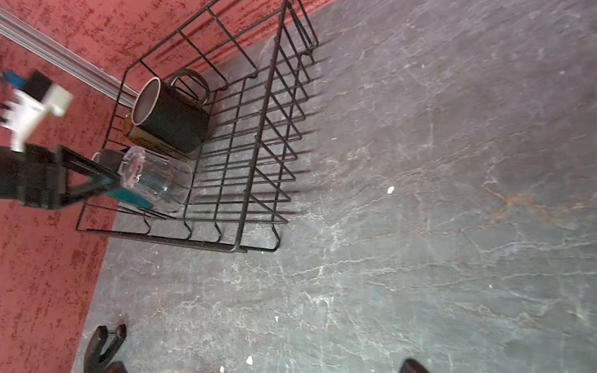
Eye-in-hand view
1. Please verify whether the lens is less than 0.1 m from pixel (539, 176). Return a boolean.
false
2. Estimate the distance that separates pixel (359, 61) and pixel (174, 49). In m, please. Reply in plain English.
Pixel (359, 61) and pixel (174, 49) are 0.426 m apart.
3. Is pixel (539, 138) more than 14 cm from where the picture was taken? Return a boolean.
true
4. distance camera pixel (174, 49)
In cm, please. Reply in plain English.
The camera sees pixel (174, 49) at a depth of 62.9 cm.
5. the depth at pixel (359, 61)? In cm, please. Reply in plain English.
The distance from the camera to pixel (359, 61) is 40.3 cm.
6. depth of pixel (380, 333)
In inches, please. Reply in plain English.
Looking through the camera, pixel (380, 333) is about 10.9 in away.
